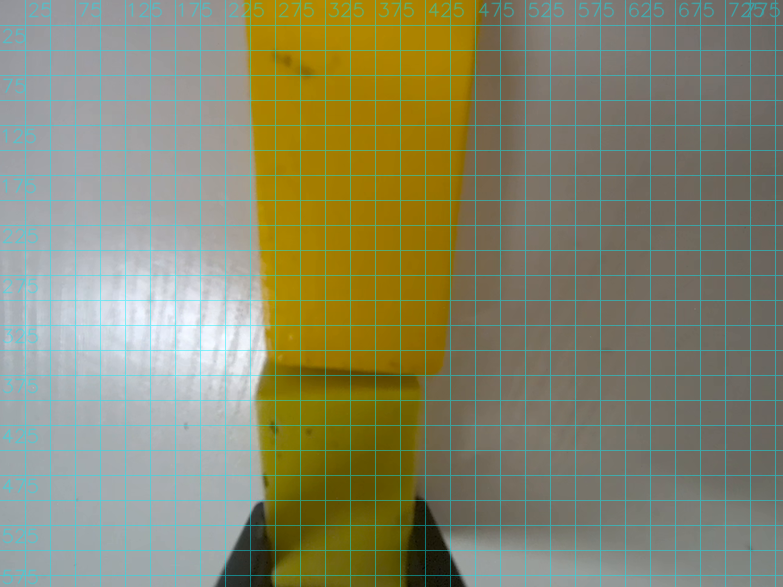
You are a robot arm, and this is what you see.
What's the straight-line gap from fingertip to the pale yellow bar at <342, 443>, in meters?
roughly 0.036 m

